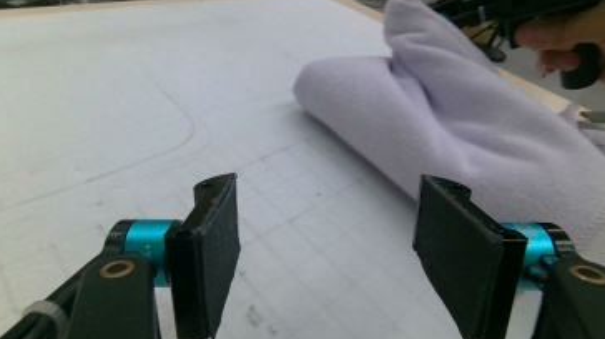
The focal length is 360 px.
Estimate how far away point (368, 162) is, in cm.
24.2
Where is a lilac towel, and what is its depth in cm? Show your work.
Position in the image: (421, 107)
Opposite edges: (367, 58), (590, 239)
Size in the image = √((590 − 367)² + (239 − 58)²) = 287 px
Real size ≈ 16.5 cm
Depth = focal length × real size / size in the image = 360 × 16.5 / 287 = 20.7 cm
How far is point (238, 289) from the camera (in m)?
0.157
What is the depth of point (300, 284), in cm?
16.4
